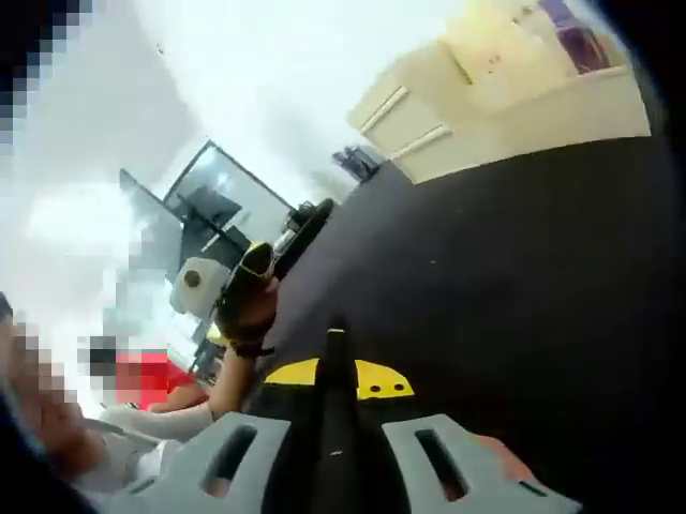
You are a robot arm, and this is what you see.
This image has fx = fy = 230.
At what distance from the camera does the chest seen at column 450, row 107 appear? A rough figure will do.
Approximately 19 centimeters.

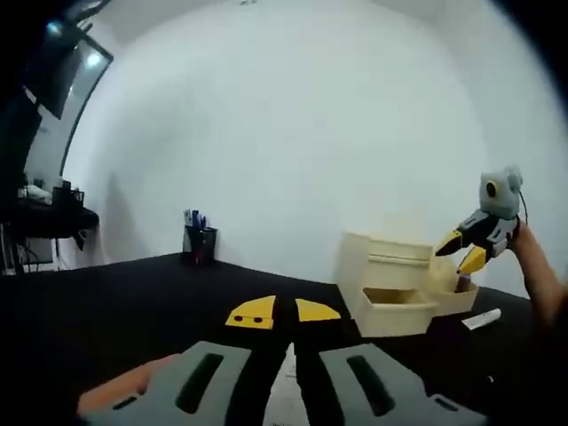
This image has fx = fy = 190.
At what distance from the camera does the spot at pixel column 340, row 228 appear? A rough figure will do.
Approximately 50 centimeters.

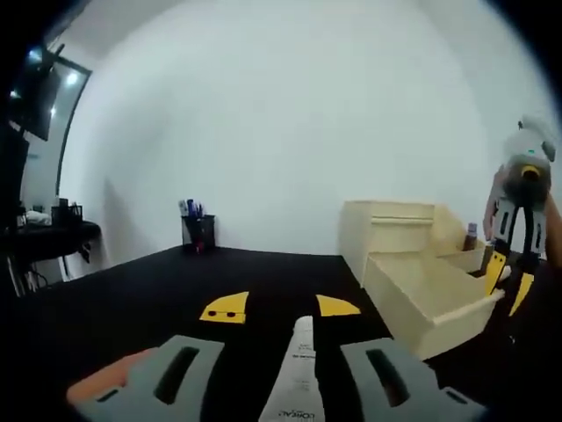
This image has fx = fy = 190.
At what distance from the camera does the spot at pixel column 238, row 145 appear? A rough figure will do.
Approximately 50 centimeters.

